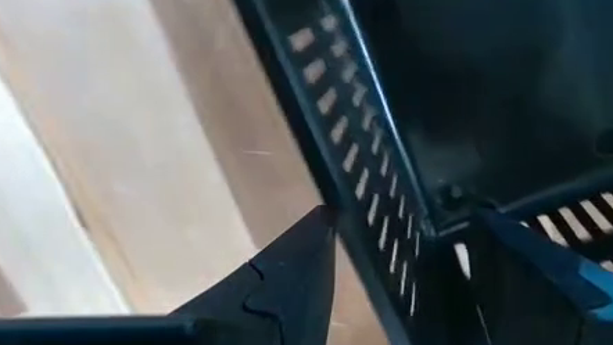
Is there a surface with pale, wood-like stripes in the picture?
Yes, on the left
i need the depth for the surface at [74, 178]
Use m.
about 0.160 m
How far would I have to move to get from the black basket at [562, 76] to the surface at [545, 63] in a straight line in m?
about 0.007 m
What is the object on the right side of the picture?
It is a dark plastic basket with slotted sides.
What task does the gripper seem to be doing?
Gripping or moving a basket
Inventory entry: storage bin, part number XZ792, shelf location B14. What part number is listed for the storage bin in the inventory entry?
The part number listed is XZ792.
